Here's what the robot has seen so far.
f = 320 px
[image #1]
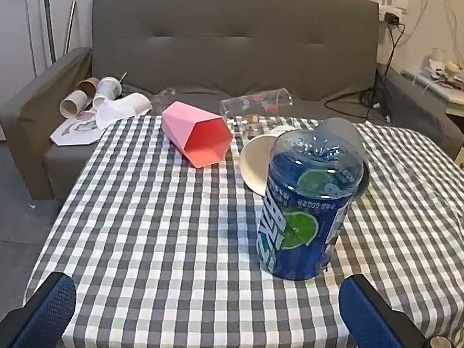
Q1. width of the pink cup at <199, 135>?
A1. 6.0 cm.

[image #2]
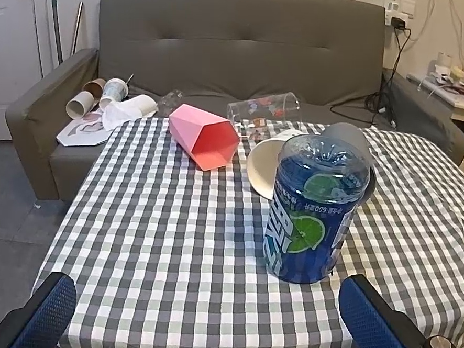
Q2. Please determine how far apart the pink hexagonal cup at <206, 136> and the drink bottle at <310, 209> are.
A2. 19.3 cm.

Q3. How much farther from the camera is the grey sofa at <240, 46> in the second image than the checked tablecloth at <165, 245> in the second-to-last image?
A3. 84.2 cm.

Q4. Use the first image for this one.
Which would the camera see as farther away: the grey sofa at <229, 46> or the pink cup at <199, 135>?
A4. The grey sofa.

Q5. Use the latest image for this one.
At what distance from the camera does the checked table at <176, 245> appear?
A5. 29.0 cm.

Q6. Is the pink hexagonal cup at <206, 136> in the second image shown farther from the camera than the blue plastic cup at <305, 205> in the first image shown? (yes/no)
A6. Yes.

